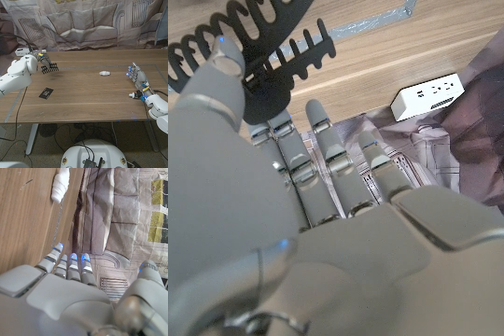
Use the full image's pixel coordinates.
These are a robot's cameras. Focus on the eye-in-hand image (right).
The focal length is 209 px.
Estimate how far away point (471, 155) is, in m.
0.53
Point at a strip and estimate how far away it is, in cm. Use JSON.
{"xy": [428, 96], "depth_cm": 47.2}
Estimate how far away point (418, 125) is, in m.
0.53
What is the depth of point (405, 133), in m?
0.53
